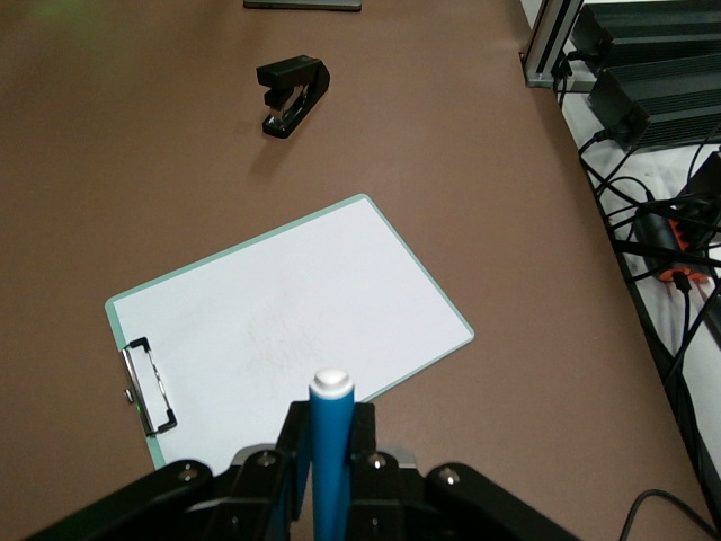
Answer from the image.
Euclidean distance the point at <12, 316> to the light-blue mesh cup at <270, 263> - not found
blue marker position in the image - <332, 451>
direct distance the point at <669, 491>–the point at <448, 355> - 212 mm
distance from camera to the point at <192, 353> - 413 mm
